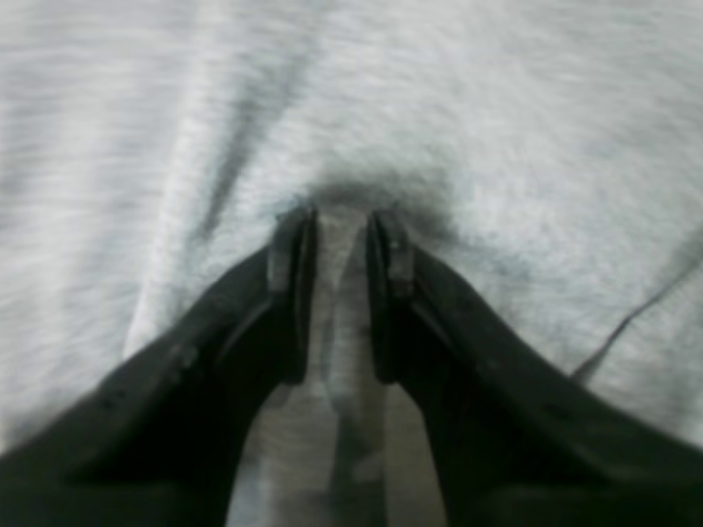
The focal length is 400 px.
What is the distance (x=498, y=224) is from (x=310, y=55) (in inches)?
2.78

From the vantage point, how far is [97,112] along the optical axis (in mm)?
104

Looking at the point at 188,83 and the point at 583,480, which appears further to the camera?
the point at 188,83

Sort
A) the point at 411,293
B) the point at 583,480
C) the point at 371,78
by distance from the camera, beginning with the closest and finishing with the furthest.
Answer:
the point at 583,480
the point at 411,293
the point at 371,78

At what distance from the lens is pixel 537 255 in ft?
0.39

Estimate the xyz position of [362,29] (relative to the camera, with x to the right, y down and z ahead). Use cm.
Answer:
(0.3, -6.2, 10.6)

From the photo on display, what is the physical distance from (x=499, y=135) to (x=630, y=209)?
0.05m

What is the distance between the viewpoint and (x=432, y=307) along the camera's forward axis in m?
0.08

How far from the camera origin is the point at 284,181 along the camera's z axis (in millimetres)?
107

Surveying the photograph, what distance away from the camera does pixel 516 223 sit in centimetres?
11.7

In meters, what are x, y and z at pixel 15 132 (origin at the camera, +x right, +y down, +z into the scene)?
(-0.088, -0.034, 0.101)

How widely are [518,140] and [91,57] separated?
117 mm

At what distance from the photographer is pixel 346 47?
108 mm

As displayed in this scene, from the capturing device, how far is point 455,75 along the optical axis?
0.367 feet

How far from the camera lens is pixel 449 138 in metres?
0.11

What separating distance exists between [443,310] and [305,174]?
0.06 metres

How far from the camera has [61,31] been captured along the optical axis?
9.6 cm

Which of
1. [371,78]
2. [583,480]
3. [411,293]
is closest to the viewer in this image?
[583,480]

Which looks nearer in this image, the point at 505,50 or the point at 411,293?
the point at 411,293

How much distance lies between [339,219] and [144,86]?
0.06 m

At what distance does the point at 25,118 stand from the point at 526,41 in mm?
136

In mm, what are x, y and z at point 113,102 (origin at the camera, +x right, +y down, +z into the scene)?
(-63, -43, 104)
